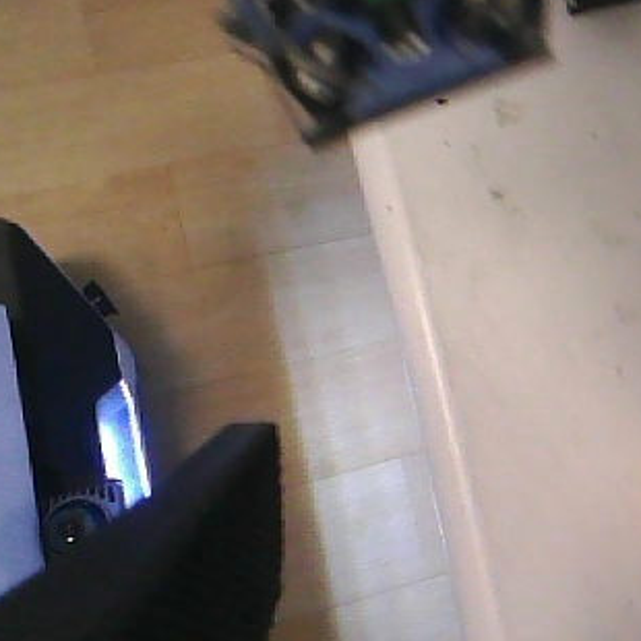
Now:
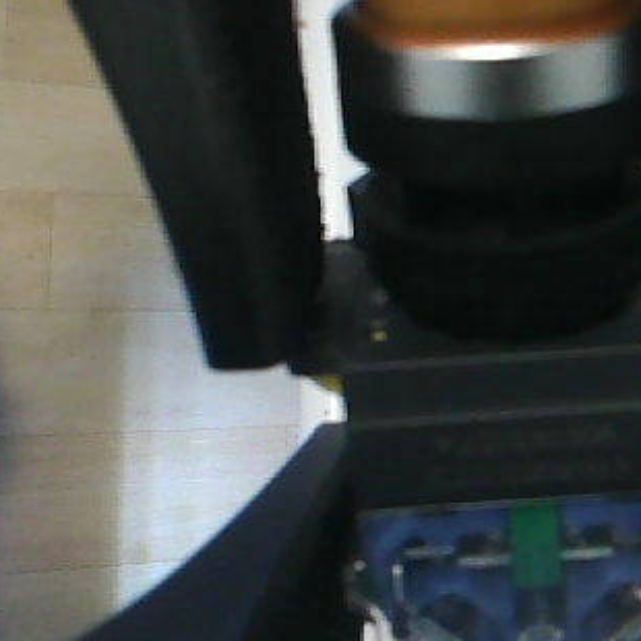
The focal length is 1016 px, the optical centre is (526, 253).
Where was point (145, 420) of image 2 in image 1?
[302, 350]
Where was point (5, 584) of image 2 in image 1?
hidden
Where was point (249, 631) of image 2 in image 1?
on the gripper
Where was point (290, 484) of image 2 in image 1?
on the gripper
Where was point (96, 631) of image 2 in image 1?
on the gripper
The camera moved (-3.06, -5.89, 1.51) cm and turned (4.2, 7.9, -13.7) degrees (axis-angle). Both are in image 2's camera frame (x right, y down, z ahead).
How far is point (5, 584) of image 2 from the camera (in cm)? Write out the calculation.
Match in image 1: hidden, so can't triangulate
Estimated depth ≈ 88.9 cm
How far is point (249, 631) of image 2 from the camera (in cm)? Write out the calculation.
Match in image 1: it moves with the camera, so can't triangulate
Estimated depth ≈ 7.2 cm
